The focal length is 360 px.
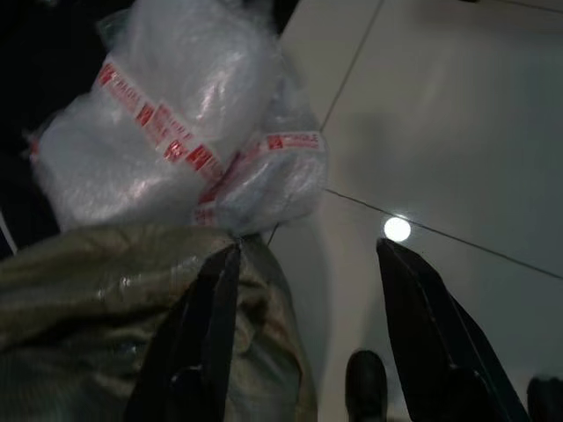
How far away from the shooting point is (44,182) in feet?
1.795

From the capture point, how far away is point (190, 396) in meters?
0.069

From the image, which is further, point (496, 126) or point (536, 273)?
point (496, 126)

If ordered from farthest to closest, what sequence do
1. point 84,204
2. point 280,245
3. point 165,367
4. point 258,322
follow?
point 280,245 → point 84,204 → point 258,322 → point 165,367

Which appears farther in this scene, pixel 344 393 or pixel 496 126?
pixel 496 126

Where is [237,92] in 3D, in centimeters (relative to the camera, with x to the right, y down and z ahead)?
(-7.3, -17.8, 54.1)

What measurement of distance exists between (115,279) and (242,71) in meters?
0.345

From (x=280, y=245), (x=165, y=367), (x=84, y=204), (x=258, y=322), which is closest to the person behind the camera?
(x=165, y=367)

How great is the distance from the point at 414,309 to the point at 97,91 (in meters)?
0.661

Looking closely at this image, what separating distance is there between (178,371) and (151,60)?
0.602 metres

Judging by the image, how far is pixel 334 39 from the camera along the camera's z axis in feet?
2.754

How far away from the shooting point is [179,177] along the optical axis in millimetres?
528

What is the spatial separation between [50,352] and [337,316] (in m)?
0.454

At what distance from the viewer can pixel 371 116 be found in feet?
2.547

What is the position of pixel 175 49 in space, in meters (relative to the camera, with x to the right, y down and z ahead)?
(-0.167, -0.245, 0.544)

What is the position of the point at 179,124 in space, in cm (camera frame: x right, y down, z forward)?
(-15.9, -13.1, 54.1)

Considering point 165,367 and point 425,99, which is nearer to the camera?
point 165,367

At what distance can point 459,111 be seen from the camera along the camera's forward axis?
0.794 m

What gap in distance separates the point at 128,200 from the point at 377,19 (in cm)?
70.5

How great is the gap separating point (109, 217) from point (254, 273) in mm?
264

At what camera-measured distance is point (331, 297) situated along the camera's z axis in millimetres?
656

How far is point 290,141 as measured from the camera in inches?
26.97

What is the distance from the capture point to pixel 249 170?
64.5cm
